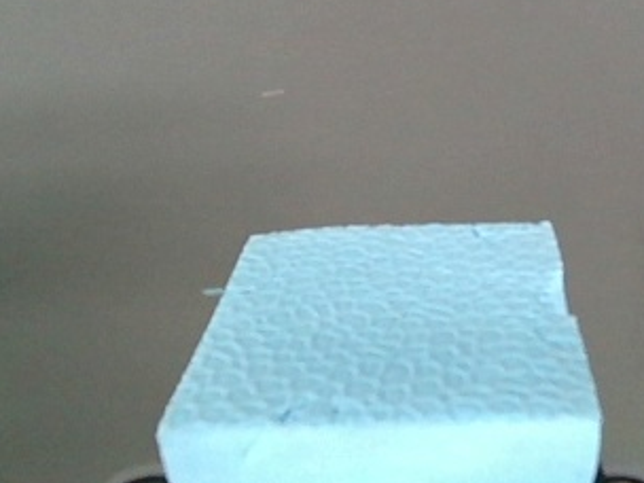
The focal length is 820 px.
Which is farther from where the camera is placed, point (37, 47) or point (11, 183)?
point (11, 183)

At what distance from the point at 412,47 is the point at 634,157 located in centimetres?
16.4

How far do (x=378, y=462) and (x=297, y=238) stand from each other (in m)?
0.052

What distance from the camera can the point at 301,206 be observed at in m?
0.552

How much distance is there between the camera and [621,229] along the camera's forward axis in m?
0.537

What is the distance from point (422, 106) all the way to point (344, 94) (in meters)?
0.050

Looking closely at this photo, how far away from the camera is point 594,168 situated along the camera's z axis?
520mm

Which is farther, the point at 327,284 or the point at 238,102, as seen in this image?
the point at 238,102

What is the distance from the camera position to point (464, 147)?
522mm

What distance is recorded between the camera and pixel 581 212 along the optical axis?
0.534 meters

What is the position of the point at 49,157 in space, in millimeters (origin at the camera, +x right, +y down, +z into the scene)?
(-173, -56, 554)

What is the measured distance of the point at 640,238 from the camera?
0.538m

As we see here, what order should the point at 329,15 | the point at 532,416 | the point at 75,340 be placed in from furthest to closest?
the point at 75,340
the point at 329,15
the point at 532,416

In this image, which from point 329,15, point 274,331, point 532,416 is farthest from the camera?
point 329,15

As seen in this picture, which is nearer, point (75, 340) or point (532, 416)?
point (532, 416)

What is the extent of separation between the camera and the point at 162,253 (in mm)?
577

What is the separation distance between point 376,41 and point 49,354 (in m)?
0.323

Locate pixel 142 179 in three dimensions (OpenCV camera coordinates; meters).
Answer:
(-0.114, -0.042, 0.554)

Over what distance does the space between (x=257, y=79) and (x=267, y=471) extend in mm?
429

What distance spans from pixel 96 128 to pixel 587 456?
0.481 m

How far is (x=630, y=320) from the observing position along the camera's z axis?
0.567m

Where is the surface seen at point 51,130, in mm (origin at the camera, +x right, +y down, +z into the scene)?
(-170, -72, 545)

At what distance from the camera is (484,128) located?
1.692ft
